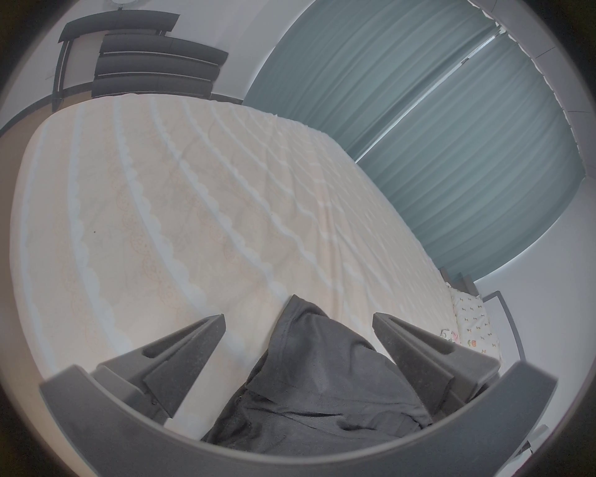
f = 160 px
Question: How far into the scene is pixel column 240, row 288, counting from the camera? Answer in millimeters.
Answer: Close to 158 mm.

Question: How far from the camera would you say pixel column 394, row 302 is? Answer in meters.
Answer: The camera is 0.333 m from pixel column 394, row 302.

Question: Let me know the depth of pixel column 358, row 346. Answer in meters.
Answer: I'd say 0.181 m.

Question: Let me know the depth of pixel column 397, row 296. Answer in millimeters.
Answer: Somewhere near 358 mm.

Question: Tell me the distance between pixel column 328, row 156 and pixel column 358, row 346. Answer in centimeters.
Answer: ~70.2 cm

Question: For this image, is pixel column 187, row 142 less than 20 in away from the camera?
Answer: Yes

